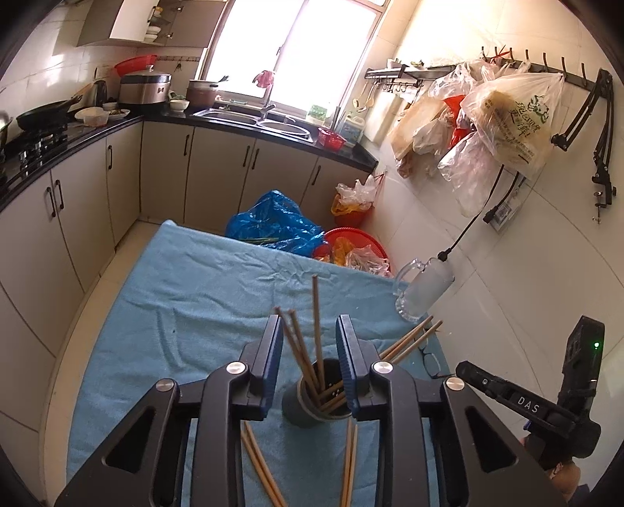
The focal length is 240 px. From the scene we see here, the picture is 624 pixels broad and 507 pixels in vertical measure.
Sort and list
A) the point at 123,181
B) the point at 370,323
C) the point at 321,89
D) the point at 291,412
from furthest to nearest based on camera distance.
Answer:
the point at 321,89 > the point at 123,181 > the point at 370,323 > the point at 291,412

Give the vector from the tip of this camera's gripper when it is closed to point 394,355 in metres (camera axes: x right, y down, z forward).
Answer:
(0.102, 0.081, 0.131)

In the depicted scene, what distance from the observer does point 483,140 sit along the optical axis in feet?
1.493

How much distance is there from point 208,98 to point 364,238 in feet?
4.549

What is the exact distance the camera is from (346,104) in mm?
1481

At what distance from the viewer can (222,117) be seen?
1217 mm

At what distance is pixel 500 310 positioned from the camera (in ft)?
1.557

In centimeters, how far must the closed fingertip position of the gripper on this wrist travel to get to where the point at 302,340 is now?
8.6

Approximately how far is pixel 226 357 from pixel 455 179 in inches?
28.40

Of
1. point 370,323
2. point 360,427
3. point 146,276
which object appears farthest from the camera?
point 370,323

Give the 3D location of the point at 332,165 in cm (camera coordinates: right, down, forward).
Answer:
(12.8, -54.8, 131.5)

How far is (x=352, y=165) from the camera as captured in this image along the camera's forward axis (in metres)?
1.321

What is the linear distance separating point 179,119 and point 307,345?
1335 mm

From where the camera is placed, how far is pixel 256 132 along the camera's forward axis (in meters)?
1.148

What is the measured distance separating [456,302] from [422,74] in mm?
1039

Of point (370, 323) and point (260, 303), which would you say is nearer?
point (260, 303)

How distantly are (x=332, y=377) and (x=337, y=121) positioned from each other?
5.671ft

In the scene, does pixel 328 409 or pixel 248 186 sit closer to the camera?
pixel 328 409

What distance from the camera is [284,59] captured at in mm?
1311

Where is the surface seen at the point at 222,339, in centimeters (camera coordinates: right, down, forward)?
(-14.0, 12.6, 34.9)

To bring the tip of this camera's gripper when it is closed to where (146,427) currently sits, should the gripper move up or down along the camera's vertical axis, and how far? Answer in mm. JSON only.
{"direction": "down", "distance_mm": 18}

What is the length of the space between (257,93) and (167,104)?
0.702 m

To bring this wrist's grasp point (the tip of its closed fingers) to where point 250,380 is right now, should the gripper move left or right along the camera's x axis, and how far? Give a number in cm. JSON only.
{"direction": "left", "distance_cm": 2.1}

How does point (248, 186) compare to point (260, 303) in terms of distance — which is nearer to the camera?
point (260, 303)

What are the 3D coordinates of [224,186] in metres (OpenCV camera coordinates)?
(-0.518, -0.443, 1.329)

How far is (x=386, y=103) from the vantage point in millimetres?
1222

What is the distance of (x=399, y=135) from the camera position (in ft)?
3.042
